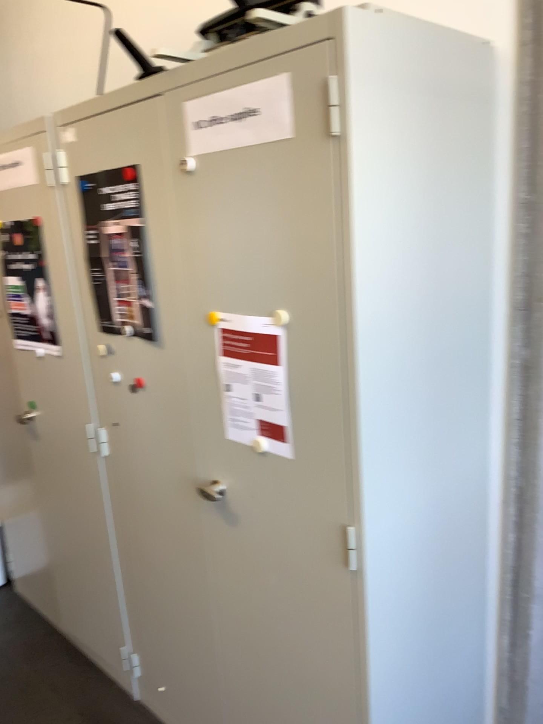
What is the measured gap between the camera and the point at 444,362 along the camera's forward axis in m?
1.26

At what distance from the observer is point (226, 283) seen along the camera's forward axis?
126 centimetres

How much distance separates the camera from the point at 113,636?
2.15m

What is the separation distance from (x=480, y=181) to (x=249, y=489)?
2.78 feet

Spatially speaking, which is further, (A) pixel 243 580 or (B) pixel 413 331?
(A) pixel 243 580

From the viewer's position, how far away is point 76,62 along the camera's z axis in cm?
249

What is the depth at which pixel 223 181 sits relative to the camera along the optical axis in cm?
121

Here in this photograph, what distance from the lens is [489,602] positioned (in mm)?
1567

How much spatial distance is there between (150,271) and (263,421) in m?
0.52

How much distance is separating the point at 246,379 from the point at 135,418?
57 centimetres

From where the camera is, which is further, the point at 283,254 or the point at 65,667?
the point at 65,667

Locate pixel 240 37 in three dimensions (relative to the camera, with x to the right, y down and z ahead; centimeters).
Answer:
(-7, -76, 144)

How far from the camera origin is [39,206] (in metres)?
1.86

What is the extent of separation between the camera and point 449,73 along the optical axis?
1.14 m

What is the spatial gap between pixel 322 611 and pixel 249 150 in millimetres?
962

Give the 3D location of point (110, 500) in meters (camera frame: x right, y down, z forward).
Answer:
(-0.52, 0.48, 1.96)

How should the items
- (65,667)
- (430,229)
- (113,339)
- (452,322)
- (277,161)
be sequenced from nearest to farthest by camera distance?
(277,161)
(430,229)
(452,322)
(113,339)
(65,667)

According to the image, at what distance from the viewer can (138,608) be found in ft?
6.56

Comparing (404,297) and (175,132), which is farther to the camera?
(175,132)

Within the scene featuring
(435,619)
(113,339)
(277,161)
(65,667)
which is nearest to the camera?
(277,161)

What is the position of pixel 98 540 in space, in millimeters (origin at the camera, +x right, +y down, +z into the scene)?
(-591, 643, 2084)

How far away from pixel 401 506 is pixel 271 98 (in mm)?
811

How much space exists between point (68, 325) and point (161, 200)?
669mm
